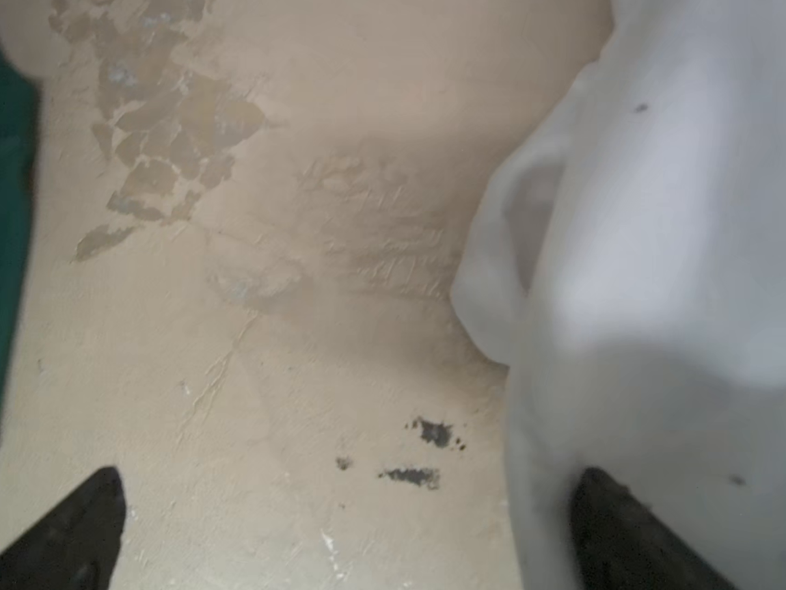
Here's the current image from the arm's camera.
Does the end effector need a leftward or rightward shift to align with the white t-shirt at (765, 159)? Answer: right
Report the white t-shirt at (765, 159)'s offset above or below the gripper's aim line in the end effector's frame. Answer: up: 2.3 in
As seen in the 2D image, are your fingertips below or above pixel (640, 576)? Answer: above
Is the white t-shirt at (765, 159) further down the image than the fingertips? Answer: no
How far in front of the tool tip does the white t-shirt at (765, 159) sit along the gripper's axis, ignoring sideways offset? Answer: about 1.2 in
